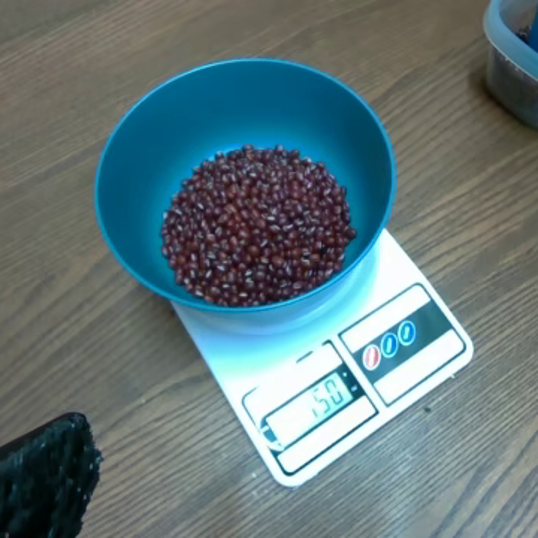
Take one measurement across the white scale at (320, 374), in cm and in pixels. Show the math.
Real span ≈ 15.2 cm
Opposite edges: (229, 399), (428, 282)
Span in the image = √((428 − 229)² + (399 − 282)²) = 231 px
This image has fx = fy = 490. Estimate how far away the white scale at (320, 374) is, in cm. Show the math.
Distance = focal length × real span ÷ span in the image = 490 × 15.2 ÷ 231 = 32.2 cm
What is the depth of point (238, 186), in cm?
31.6
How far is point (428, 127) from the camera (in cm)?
41.4
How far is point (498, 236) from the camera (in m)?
0.371
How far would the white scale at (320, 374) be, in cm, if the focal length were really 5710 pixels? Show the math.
Distance = focal length × real span ÷ span in the image = 5710 × 15.2 ÷ 231 = 375.7 cm
